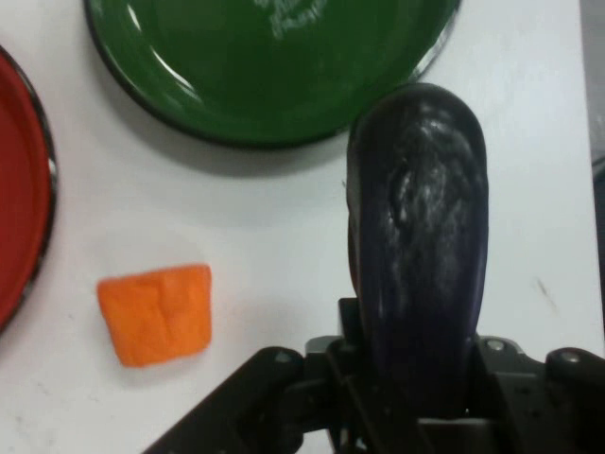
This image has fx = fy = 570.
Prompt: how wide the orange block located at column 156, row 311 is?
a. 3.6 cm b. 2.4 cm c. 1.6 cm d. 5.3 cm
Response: d

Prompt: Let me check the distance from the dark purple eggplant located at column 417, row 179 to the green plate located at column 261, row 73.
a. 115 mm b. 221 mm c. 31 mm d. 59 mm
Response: b

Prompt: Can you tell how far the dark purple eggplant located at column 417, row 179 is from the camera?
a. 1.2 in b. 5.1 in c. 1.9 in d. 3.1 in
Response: b

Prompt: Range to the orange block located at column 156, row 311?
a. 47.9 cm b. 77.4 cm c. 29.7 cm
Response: c

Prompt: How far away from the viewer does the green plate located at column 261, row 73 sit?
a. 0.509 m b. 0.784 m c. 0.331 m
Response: c

